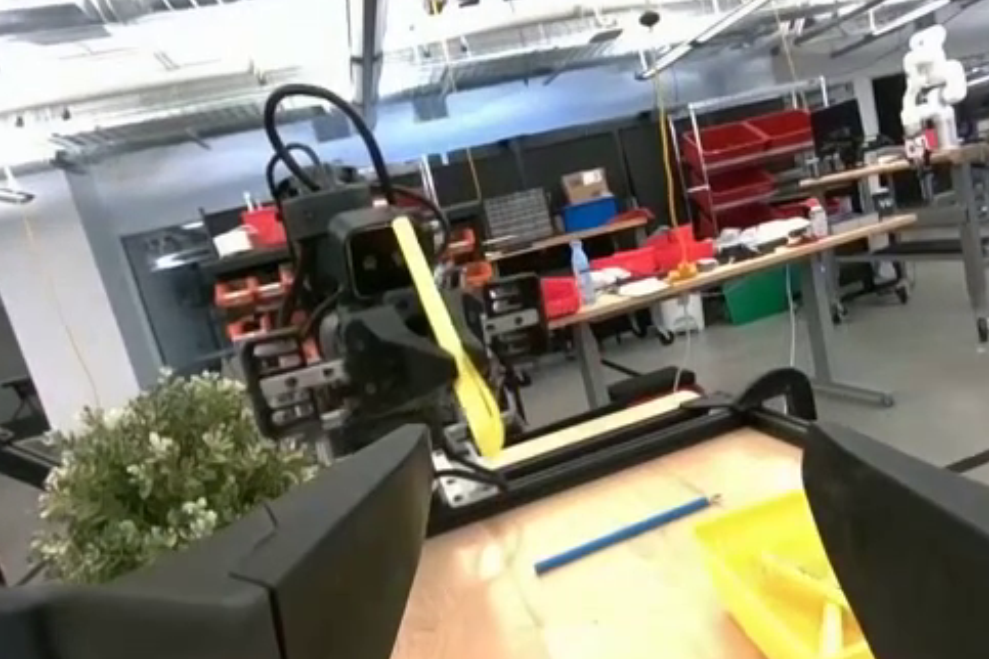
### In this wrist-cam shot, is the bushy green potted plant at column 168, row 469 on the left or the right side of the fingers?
left

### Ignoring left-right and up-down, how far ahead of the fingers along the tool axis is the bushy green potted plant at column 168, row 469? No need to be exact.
0.28 metres

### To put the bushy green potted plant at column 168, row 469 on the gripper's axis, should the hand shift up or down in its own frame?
down

